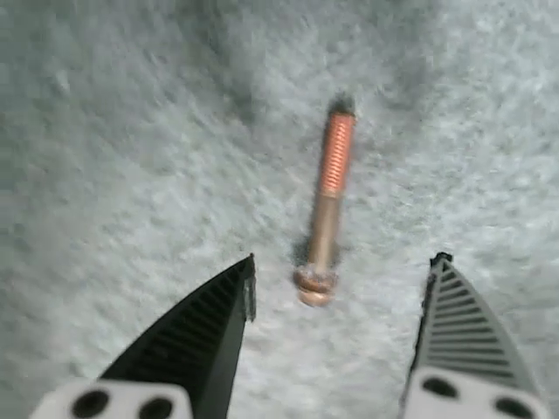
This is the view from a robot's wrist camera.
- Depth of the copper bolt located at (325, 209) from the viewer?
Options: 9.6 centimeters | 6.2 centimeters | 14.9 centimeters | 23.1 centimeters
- 14.9 centimeters
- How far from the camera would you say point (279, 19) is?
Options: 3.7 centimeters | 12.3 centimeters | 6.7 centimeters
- 12.3 centimeters
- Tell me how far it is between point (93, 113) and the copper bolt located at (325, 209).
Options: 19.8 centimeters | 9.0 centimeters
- 9.0 centimeters
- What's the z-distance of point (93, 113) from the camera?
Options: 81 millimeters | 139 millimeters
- 139 millimeters
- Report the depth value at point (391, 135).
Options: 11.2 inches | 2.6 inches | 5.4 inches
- 5.4 inches
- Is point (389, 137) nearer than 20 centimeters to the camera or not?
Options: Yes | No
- Yes
